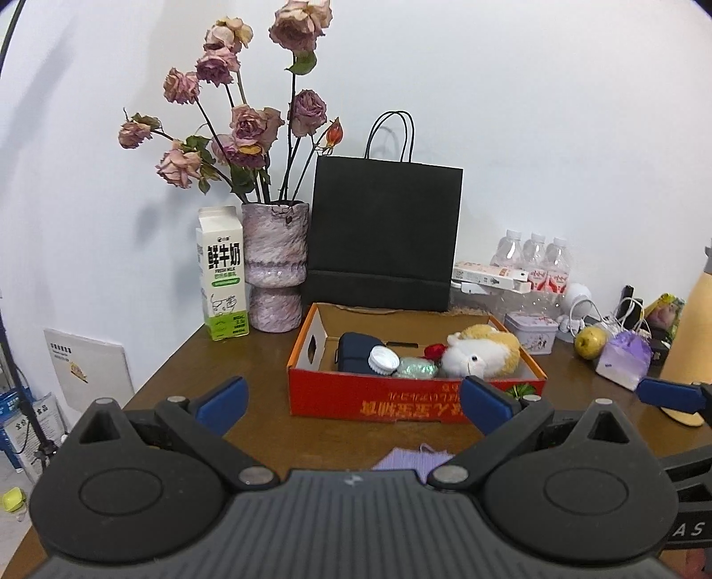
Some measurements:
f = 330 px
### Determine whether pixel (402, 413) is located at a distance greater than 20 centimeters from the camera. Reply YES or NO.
YES

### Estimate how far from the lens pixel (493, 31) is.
50.8 centimeters

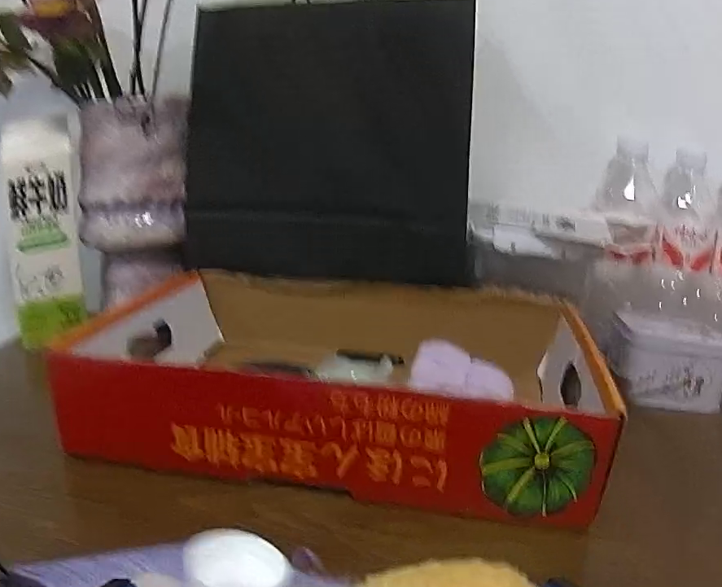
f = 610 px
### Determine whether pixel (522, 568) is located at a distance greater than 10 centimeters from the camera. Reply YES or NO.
YES

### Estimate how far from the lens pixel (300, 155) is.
51.7 centimeters

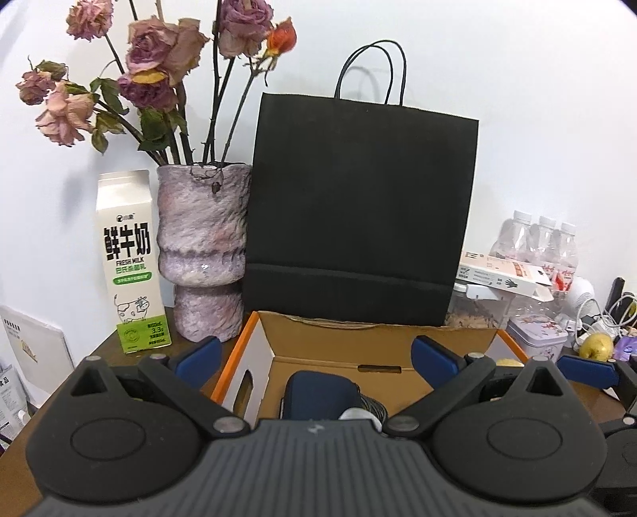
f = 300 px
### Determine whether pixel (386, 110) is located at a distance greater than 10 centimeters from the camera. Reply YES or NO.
YES

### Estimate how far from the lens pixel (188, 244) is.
32.2 centimeters

